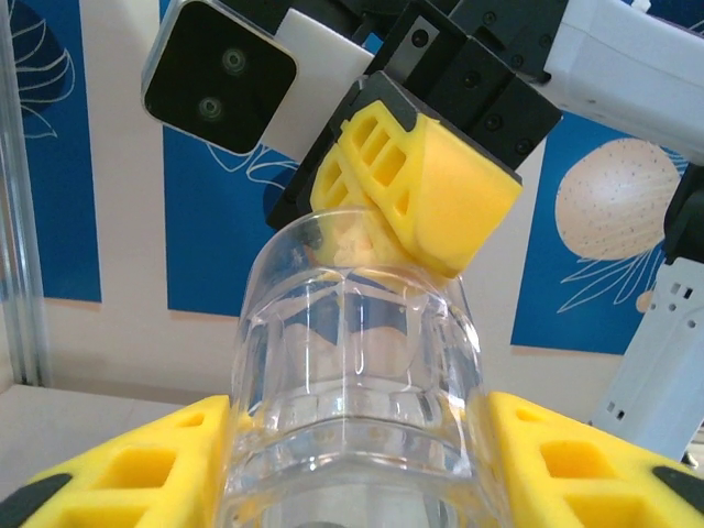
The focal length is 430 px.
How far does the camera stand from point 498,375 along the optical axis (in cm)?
67.6

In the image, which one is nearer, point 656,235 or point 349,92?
point 349,92

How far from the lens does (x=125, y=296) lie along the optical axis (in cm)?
68.3

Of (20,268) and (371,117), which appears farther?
(20,268)

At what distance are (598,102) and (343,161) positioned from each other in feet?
0.64

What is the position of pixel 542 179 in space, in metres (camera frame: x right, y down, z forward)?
(0.264, -0.116, 0.597)

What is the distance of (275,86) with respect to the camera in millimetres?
151

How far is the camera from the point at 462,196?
102 millimetres

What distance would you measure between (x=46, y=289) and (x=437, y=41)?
2.489 feet

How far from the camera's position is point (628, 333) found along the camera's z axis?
64.9cm

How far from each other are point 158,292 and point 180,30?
61.3 centimetres

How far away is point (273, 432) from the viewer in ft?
0.21

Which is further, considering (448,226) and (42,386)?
(42,386)

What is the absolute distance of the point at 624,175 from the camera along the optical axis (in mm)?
589

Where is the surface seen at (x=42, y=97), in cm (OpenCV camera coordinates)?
(-44.3, -23.7, 61.2)

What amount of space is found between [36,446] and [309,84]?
0.63m

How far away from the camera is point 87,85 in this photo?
60.5 centimetres

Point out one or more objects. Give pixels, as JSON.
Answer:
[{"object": "clear cup", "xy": [358, 363]}]
